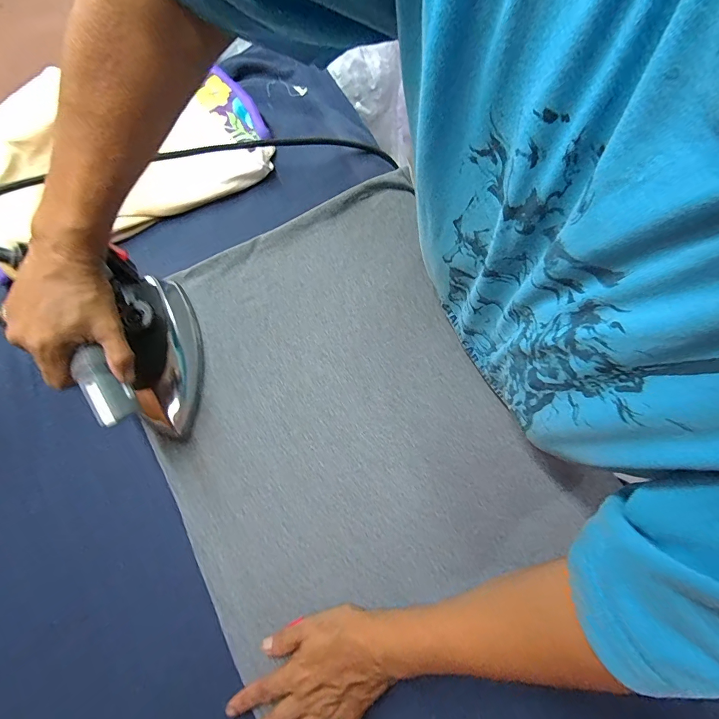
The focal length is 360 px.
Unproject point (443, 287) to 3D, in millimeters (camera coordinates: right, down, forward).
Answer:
(81, -69, 341)

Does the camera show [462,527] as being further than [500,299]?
Yes

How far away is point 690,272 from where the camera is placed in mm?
140

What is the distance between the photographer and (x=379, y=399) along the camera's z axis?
0.40 metres

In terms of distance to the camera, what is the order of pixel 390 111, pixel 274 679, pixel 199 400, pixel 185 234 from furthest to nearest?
pixel 390 111
pixel 185 234
pixel 199 400
pixel 274 679

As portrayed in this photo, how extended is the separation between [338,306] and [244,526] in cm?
26.3

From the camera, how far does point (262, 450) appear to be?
0.39 m

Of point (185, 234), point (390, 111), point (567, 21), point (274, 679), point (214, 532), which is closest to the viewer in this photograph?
point (567, 21)

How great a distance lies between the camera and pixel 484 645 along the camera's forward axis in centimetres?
25.4

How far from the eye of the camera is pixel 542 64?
15.1cm

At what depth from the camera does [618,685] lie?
0.21 meters

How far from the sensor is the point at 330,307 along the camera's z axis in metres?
0.43

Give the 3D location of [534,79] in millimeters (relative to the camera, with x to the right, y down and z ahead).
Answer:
(77, -123, 156)

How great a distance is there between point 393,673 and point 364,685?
0.03 m

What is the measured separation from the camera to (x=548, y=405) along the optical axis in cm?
24.8

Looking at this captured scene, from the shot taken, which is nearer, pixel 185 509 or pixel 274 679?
pixel 274 679

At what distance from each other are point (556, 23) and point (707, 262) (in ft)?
0.36

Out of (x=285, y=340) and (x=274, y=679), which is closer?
(x=274, y=679)

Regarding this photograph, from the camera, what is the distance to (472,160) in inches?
8.40

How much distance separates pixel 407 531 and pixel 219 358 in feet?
0.93

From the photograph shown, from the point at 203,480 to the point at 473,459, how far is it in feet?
0.95

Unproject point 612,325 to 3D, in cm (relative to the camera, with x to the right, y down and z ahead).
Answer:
(12.7, -1.7, 17.9)

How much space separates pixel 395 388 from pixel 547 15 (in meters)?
0.31
